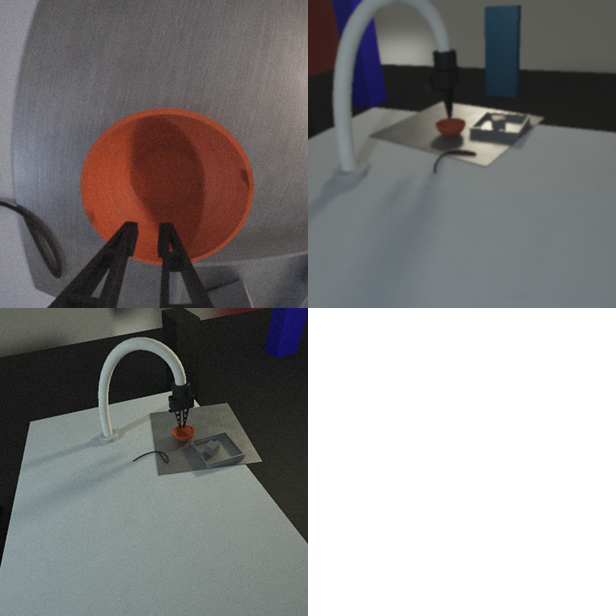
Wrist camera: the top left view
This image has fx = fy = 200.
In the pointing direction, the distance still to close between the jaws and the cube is 3.8 cm.
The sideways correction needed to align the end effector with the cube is 7.1 cm to the right.
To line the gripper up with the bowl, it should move 0.8 cm to the right and 0.2 cm up.
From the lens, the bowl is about 14.5 cm away.
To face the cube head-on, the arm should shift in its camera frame down.
